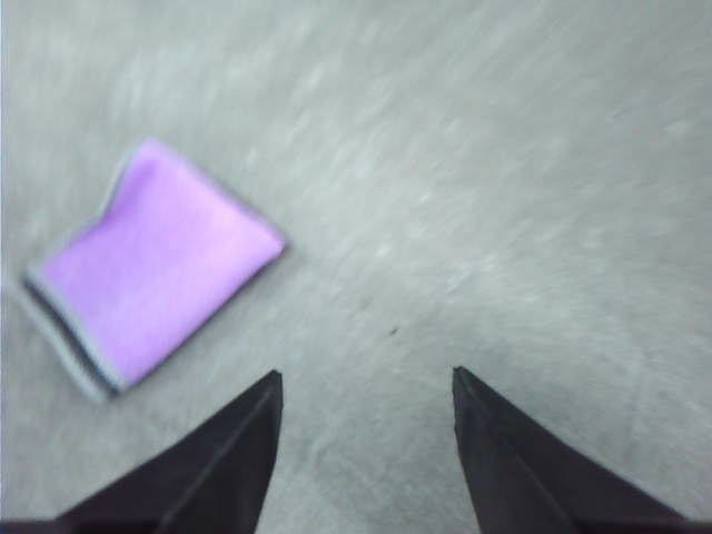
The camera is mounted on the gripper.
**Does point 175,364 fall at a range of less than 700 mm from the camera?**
yep

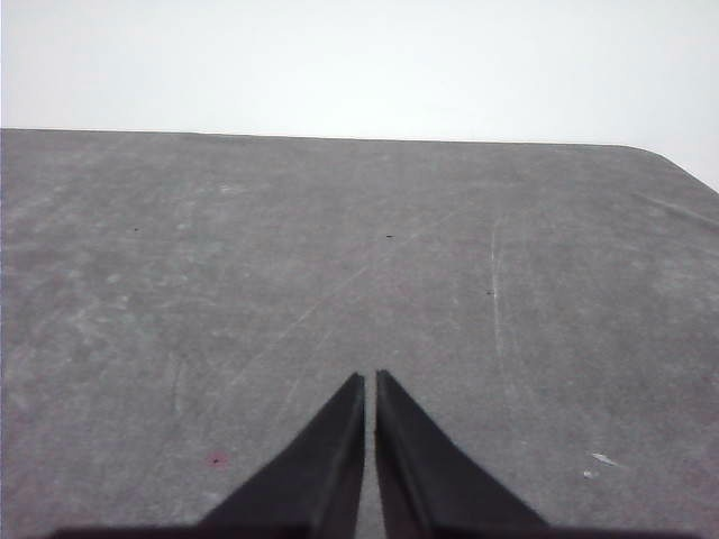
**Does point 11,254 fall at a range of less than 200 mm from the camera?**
nope

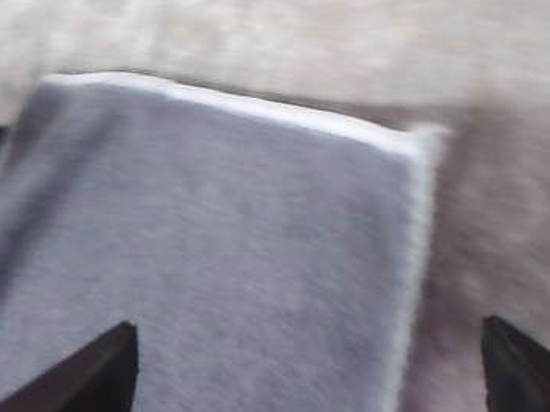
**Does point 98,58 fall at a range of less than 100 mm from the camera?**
nope

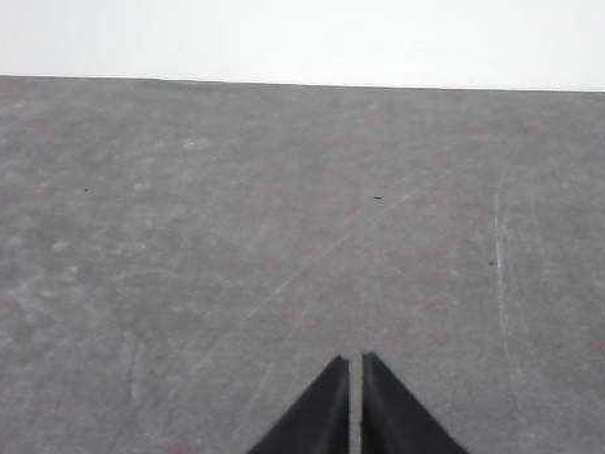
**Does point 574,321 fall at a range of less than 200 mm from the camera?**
nope

